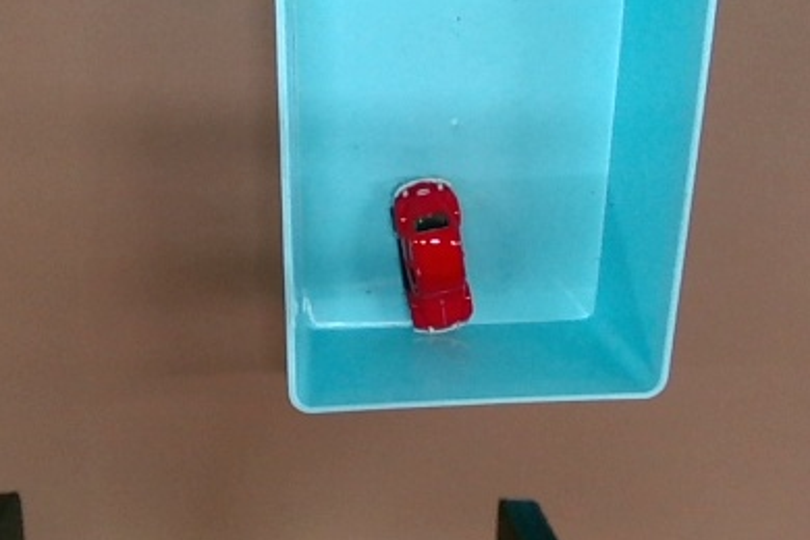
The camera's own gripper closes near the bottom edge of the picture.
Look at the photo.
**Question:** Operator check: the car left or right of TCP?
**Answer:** Right

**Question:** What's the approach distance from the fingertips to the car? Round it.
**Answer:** 38 cm

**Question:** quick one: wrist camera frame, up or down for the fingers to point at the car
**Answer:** Up

